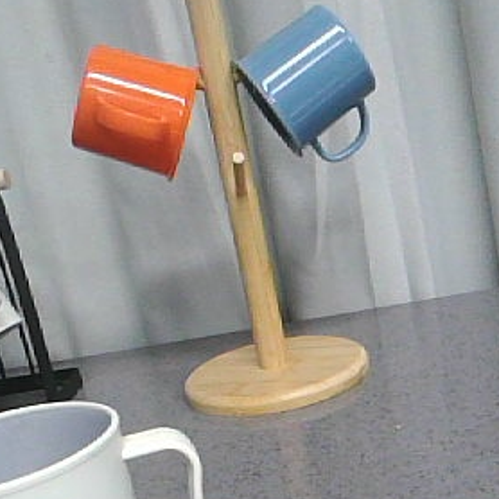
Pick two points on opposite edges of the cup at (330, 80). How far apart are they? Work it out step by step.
Real size ≈ 7.2 cm
Opposite edges: (272, 123), (364, 57)
Apparent size = √((364 − 272)² + (123 − 57)²) = 113 px
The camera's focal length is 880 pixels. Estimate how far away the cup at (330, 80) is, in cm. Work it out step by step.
Distance from the camera = focal length × real size / apparent size = 880 × 7.2 / 113 = 56.1 cm
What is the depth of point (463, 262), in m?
0.77
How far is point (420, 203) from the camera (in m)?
0.76
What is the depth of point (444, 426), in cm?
50.9
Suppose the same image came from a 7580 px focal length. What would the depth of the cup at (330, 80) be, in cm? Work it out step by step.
Distance from the camera = focal length × real size / apparent size = 7580 × 7.2 / 113 = 483.0 cm
